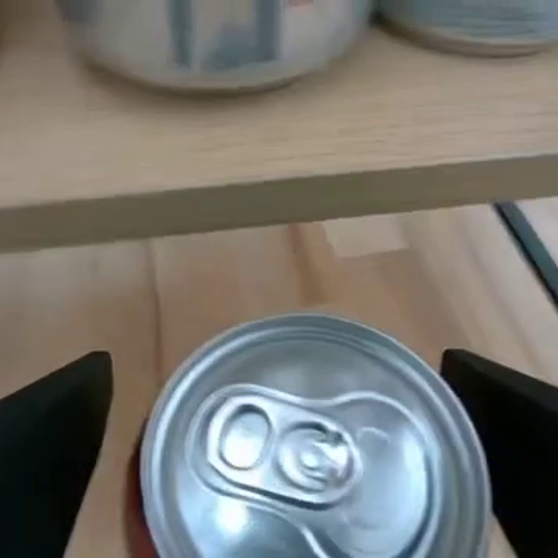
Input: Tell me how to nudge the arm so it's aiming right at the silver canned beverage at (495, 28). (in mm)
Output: 45mm right / 69mm up
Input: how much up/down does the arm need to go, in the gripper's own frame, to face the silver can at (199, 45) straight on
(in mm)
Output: 63mm up
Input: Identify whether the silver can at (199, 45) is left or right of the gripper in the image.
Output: left
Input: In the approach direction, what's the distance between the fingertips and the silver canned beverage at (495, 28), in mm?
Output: 22mm
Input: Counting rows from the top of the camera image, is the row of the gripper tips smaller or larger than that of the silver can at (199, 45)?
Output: larger
